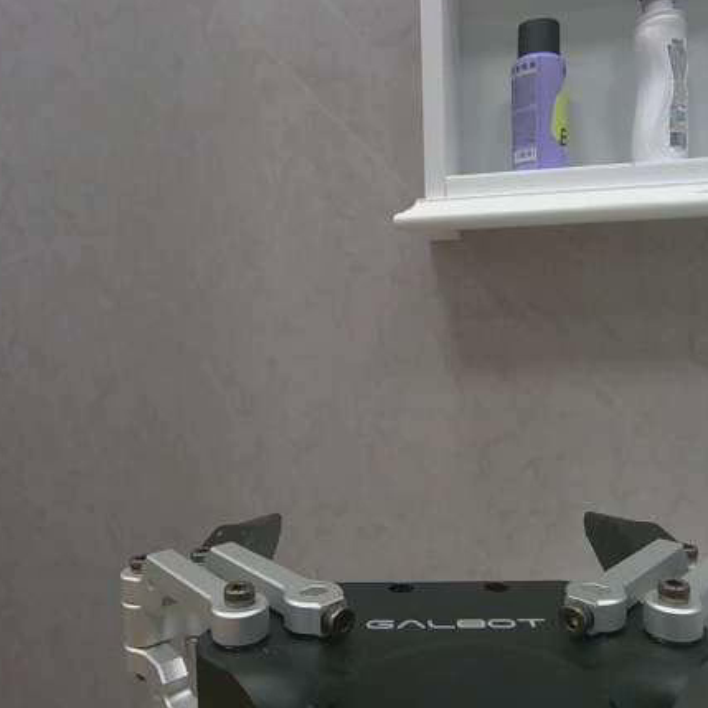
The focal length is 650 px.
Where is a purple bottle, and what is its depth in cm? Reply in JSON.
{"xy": [538, 71], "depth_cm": 44.3}
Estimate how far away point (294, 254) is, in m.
0.588
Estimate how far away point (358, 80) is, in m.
0.549
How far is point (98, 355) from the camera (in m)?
0.637
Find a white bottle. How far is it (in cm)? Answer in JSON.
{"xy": [659, 127], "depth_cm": 43.4}
